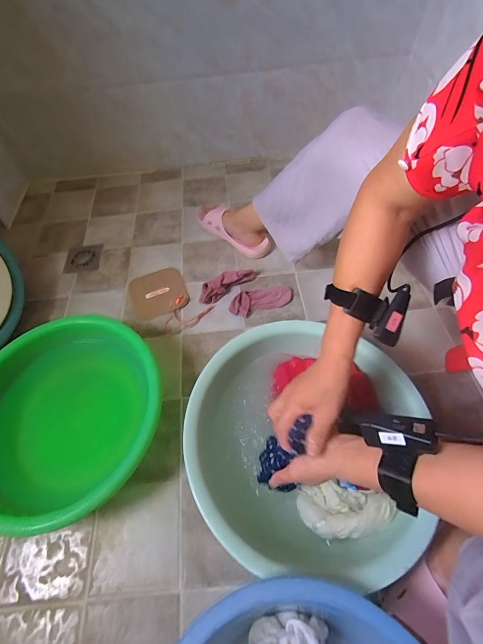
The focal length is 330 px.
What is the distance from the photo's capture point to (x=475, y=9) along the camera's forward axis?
2.097ft

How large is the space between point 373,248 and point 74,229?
934 mm

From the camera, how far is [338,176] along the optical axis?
1.710 feet

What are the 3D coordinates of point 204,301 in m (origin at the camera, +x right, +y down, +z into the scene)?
(-0.092, -0.055, 0.800)

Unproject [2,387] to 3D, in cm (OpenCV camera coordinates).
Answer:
(-45.8, 12.1, 62.7)

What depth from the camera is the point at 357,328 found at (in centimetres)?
41.8

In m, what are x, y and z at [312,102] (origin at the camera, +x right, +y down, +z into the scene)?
(0.214, -0.667, 0.930)

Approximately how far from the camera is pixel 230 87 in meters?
0.871

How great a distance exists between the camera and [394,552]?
481mm

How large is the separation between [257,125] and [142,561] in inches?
43.02

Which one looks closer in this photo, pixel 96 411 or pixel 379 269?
pixel 379 269

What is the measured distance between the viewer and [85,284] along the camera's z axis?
872 millimetres

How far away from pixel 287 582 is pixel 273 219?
2.053ft

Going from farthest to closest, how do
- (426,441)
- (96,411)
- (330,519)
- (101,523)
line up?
1. (96,411)
2. (101,523)
3. (330,519)
4. (426,441)

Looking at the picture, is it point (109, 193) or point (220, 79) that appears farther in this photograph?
point (109, 193)

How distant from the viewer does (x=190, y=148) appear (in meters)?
0.989

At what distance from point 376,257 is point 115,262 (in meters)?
0.742

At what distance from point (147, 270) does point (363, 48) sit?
0.846m

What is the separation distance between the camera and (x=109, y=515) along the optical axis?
2.028ft

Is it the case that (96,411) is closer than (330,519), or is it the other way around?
(330,519)

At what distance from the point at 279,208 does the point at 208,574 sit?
2.232 ft

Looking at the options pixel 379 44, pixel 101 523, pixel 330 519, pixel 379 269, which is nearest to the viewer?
pixel 379 269

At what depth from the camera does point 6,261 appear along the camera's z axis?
78.5 cm
